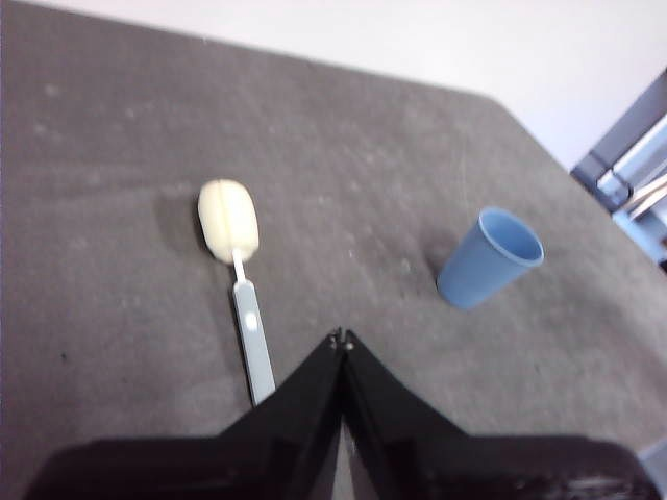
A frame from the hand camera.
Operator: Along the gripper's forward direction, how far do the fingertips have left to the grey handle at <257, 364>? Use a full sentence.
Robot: Measured along the approach axis, the fingertips are short of the grey handle at <257, 364> by 21.5 cm.
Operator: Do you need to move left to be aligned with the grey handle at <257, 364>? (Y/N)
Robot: Y.
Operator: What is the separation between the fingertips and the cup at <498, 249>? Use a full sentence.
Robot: The distance separating the cup at <498, 249> from the fingertips is 38.5 cm.
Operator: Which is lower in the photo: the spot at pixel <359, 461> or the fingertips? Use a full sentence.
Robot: The spot at pixel <359, 461> is lower in the photo.
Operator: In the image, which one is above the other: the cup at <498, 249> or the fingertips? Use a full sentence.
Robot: In the image, the cup at <498, 249> is above the fingertips.
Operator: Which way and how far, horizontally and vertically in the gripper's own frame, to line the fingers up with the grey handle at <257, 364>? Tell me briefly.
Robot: Move the gripper 6.8 cm left and 15.0 cm down.
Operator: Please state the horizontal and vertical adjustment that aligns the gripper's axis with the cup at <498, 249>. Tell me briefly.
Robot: It's 16.0 cm right and 9.6 cm down.
